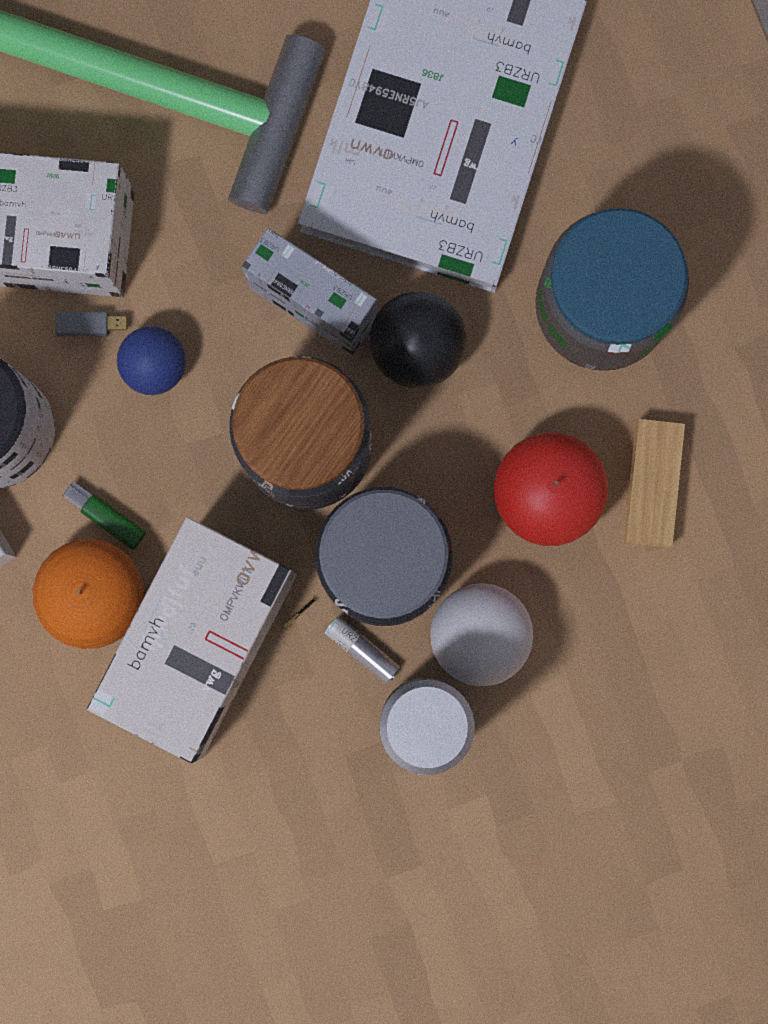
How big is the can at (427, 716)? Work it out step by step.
True size ≈ 5.3 cm
Edge pixels: (427, 678), (427, 774)
Size in the image = 774 − 678 = 96 px
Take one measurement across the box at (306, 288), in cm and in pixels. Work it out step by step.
True size ≈ 9.0 cm
Edge pixels: (251, 253), (369, 330)
Size in the image = √((369 − 251)² + (330 − 253)²) = 141 px
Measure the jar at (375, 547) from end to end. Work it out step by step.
True size ≈ 8.1 cm
Edge pixels: (335, 507), (432, 604)
Size in the image = √((432 − 335)² + (604 − 507)²) = 137 px
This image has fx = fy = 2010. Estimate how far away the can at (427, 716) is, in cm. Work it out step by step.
Depth = focal length × true size ÷ size in the image = 2010 × 5.3 ÷ 96 = 111.0 cm
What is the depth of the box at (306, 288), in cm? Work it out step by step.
Depth = focal length × true size ÷ size in the image = 2010 × 9.0 ÷ 141 = 128.3 cm
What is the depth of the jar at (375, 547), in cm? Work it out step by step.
Depth = focal length × true size ÷ size in the image = 2010 × 8.1 ÷ 137 = 118.8 cm
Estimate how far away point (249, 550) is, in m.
1.188
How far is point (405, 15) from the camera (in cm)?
126.1
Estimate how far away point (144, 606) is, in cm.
118.6
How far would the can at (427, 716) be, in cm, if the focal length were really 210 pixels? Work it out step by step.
Depth = focal length × true size ÷ size in the image = 210 × 5.3 ÷ 96 = 11.6 cm
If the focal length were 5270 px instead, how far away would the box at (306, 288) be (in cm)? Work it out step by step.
Depth = focal length × true size ÷ size in the image = 5270 × 9.0 ÷ 141 = 336.4 cm
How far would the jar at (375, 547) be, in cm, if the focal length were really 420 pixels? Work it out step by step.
Depth = focal length × true size ÷ size in the image = 420 × 8.1 ÷ 137 = 24.8 cm
